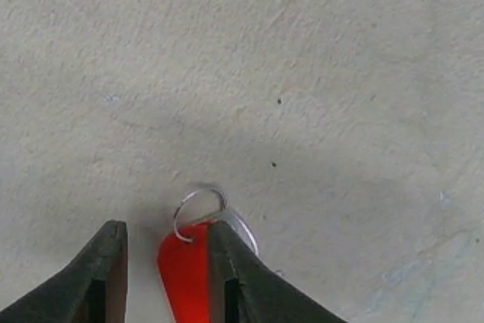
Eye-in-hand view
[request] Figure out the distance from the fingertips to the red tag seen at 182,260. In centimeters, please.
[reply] It's 1.9 cm.
